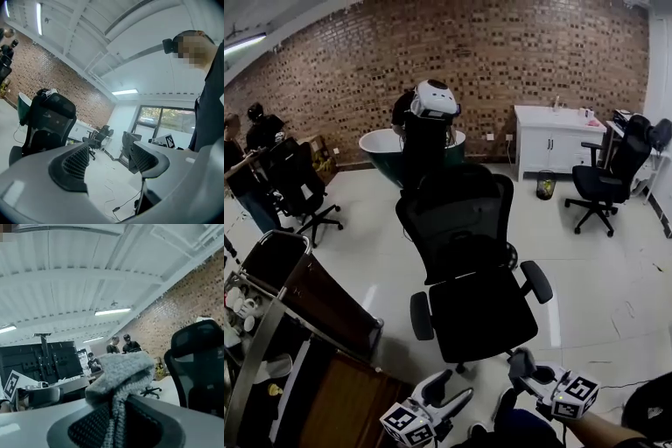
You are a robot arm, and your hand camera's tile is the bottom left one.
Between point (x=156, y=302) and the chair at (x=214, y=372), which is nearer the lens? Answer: The chair at (x=214, y=372)
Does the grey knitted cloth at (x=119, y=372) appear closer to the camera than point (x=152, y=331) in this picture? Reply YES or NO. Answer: YES
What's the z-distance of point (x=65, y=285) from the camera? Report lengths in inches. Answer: ~84.1 in
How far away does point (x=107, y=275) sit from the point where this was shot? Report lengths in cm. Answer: ~210.8 cm
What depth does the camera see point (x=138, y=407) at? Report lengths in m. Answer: ~0.079 m
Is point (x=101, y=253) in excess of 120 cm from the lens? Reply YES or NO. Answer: YES
